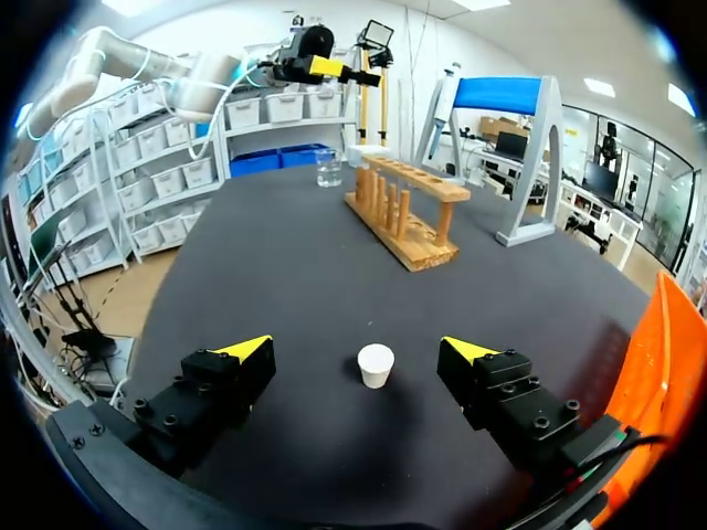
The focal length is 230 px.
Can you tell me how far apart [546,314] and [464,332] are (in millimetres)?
105

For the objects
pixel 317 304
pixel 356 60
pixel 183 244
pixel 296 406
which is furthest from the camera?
pixel 356 60

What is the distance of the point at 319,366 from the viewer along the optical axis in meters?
0.152

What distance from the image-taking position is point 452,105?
367 millimetres

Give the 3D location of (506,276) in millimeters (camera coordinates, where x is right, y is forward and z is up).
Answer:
(172, 232, -21)

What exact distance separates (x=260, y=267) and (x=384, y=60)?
2240mm

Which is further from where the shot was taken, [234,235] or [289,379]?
[234,235]

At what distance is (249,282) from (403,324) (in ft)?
0.541

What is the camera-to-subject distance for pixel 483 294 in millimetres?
210

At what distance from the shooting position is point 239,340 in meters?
0.167

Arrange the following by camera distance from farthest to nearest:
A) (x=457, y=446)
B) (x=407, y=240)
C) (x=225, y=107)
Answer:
1. (x=225, y=107)
2. (x=407, y=240)
3. (x=457, y=446)

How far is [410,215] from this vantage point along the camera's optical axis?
332mm

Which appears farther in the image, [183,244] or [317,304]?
[183,244]

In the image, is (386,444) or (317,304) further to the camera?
(317,304)

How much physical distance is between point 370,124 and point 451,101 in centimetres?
223.7

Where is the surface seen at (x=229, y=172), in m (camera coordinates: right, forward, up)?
(-1.061, 1.610, 0.706)

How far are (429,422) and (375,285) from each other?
0.461 ft

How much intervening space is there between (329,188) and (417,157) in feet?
0.704

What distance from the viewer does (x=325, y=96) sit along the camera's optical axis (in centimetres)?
153.3

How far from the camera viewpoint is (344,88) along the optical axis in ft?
6.172

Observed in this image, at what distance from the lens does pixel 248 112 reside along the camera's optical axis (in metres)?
1.422

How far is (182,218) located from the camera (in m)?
1.562

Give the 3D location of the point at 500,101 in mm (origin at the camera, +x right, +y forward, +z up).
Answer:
(236, 265, 261)
